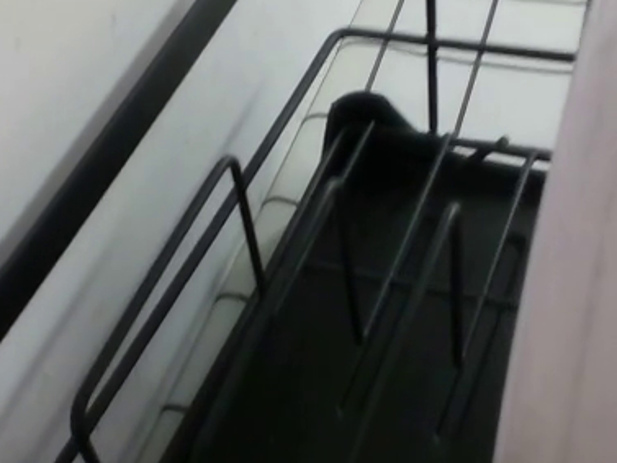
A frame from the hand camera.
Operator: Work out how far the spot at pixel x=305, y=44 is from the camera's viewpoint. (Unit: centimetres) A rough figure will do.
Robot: 40 cm
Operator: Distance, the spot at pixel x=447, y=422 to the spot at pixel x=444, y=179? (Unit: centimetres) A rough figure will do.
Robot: 10 cm
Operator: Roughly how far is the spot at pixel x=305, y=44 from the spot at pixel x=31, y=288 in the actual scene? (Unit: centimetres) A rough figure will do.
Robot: 21 cm
